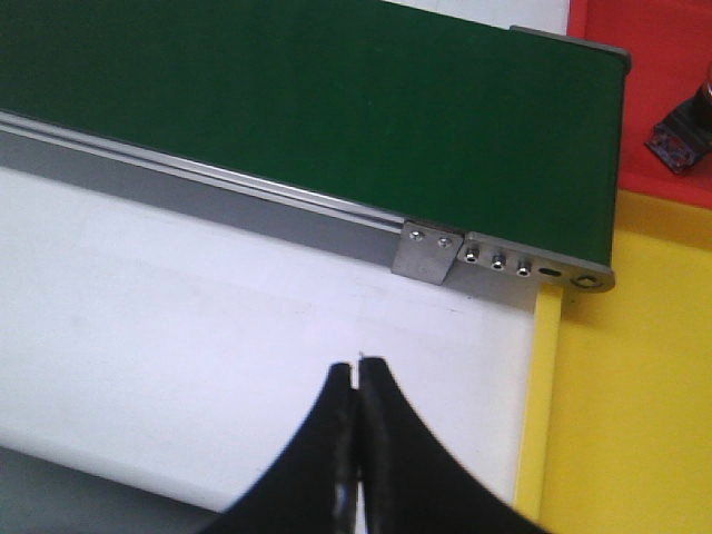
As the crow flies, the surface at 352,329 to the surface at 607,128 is 0.19 m.
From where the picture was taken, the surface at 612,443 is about 0.31 m away.
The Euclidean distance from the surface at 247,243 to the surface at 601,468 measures 0.25 m.
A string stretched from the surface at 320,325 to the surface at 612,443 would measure 0.18 m.
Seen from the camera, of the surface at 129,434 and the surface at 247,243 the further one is the surface at 247,243.
